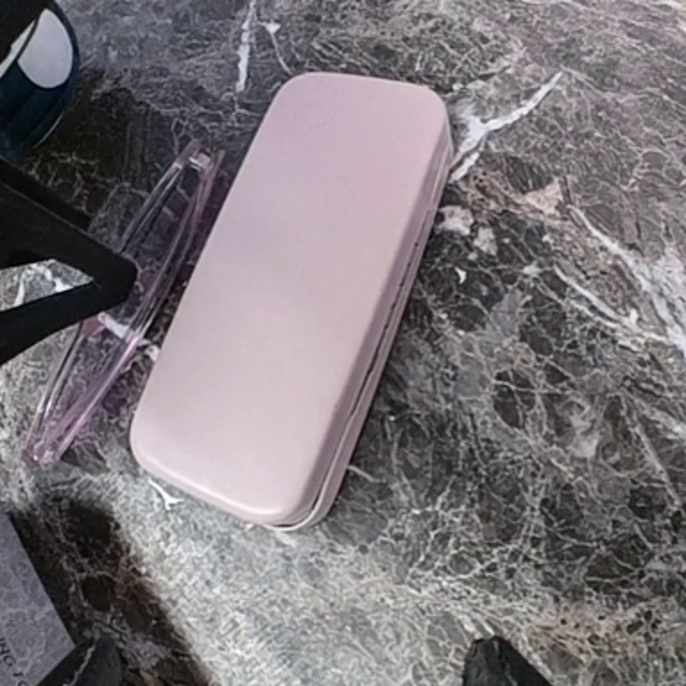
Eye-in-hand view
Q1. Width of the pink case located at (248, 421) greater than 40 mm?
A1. yep

